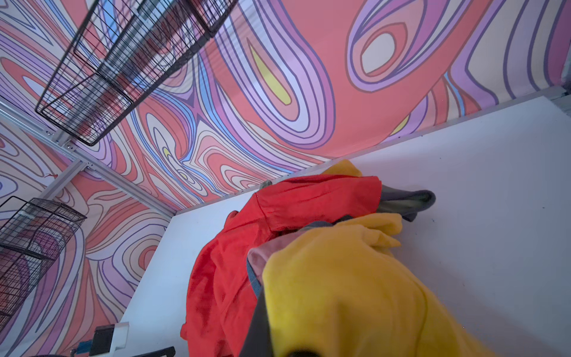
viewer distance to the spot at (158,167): 28.9 inches
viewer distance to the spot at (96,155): 29.2 inches
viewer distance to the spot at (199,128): 22.5 inches
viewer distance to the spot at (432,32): 13.0 inches
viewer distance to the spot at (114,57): 16.2 inches
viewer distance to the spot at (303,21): 13.9 inches
